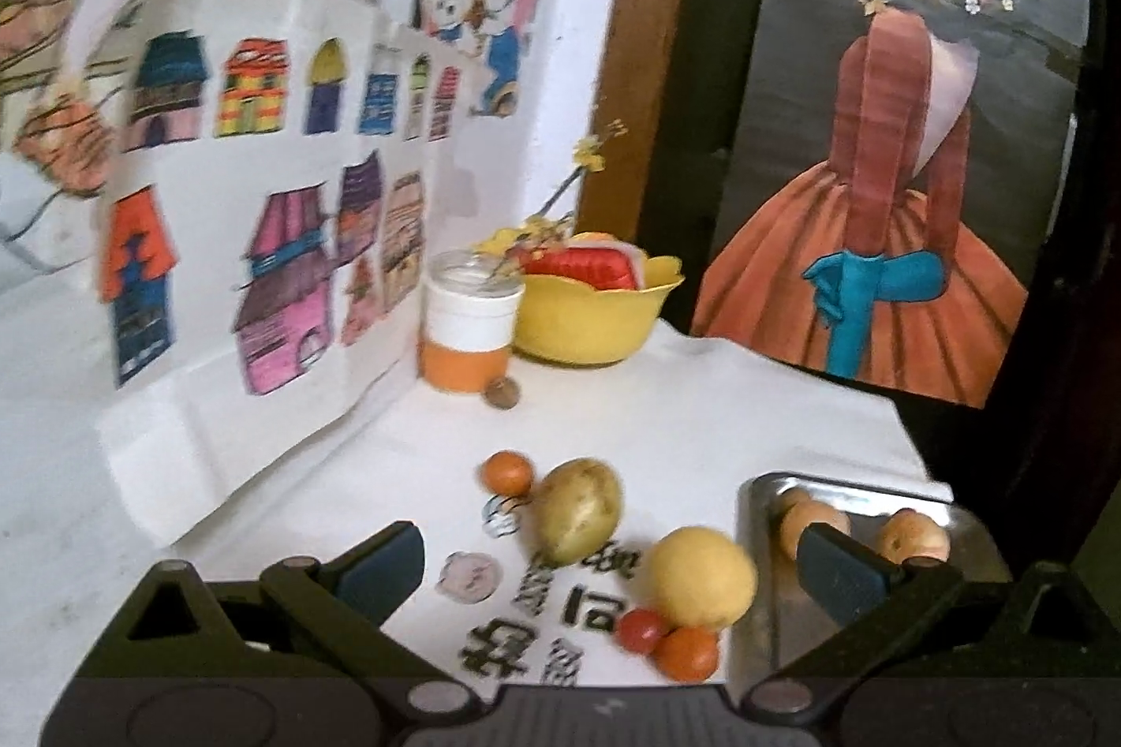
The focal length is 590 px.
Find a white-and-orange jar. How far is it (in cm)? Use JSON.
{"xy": [468, 332], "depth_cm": 46.0}
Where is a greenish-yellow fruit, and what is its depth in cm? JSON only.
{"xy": [580, 509], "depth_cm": 31.6}
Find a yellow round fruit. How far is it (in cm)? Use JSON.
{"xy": [704, 577], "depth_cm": 27.9}
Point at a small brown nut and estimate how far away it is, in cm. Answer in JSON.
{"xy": [501, 393], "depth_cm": 47.7}
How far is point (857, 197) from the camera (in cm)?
83.8
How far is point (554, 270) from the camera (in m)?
0.564
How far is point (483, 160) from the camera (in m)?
0.531
